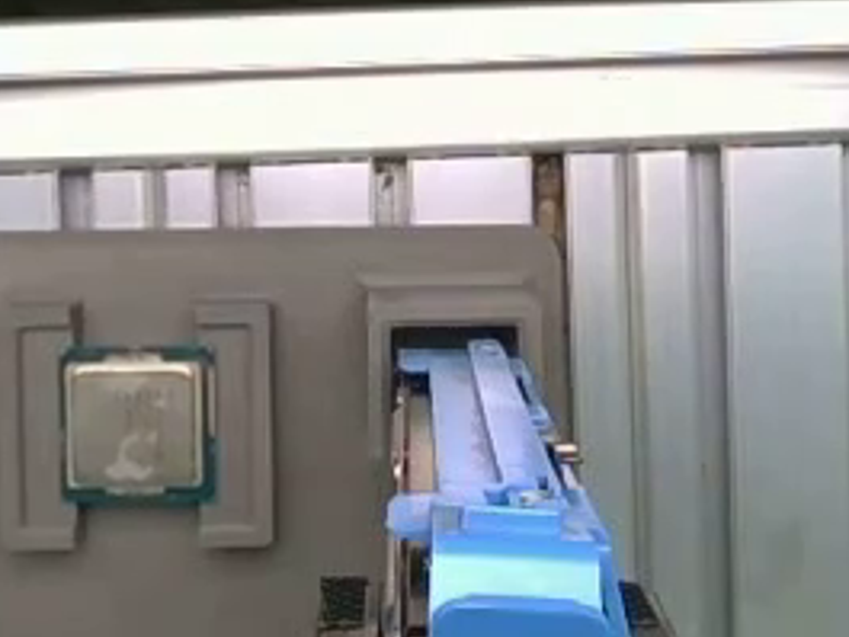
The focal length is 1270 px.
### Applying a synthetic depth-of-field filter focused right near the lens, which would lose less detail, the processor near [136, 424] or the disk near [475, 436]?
the disk

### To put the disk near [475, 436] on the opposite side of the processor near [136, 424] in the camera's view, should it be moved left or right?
left

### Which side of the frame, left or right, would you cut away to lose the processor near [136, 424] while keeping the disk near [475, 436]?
left

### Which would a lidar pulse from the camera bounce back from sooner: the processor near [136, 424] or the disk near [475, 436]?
the disk

